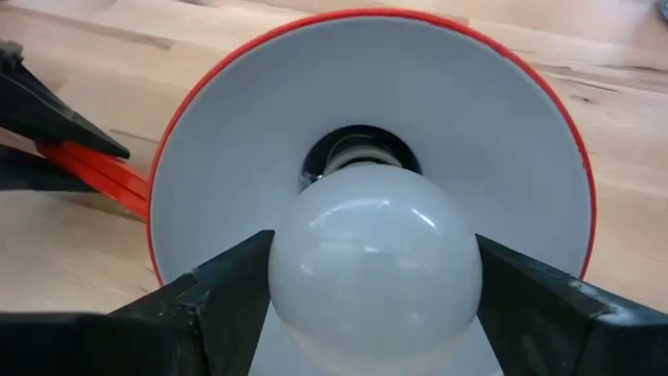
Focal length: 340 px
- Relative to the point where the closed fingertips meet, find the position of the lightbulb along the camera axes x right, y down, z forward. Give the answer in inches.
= (-0.1, 0.0, -1.2)
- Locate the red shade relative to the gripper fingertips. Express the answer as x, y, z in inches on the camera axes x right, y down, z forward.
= (1.7, -1.4, -0.4)
